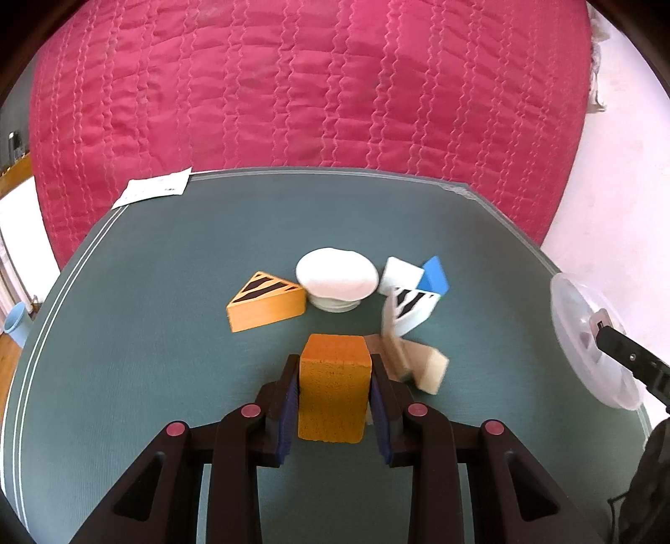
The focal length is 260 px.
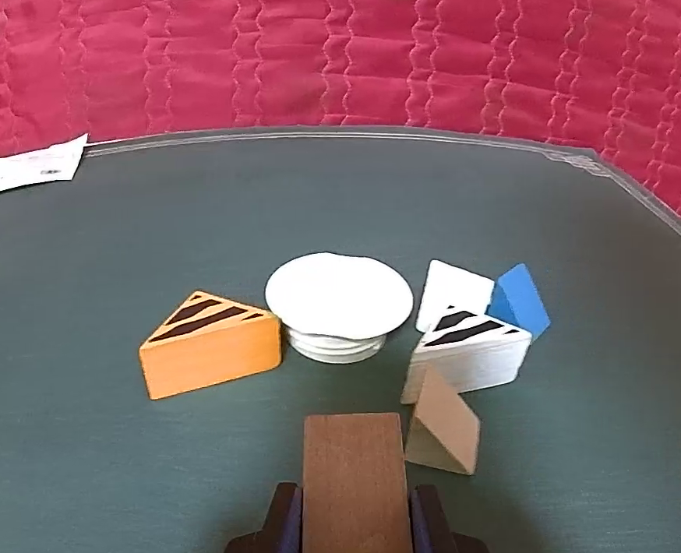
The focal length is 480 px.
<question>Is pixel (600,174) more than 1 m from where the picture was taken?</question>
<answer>Nope</answer>
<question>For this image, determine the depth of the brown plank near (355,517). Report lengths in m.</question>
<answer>Around 0.11 m</answer>
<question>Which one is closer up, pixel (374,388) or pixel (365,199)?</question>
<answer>Pixel (374,388)</answer>
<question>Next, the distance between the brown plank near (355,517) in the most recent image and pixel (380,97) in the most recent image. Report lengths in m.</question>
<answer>Around 0.52 m</answer>
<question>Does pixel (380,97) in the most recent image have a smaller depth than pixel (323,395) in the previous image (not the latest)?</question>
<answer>Nope</answer>
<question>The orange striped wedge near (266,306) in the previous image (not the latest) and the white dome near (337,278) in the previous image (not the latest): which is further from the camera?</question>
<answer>The white dome</answer>
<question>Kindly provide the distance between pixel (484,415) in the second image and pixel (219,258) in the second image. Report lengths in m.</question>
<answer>Around 0.18 m</answer>
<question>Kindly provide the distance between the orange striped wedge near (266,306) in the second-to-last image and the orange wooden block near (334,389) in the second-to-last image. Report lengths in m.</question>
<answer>Around 0.10 m</answer>
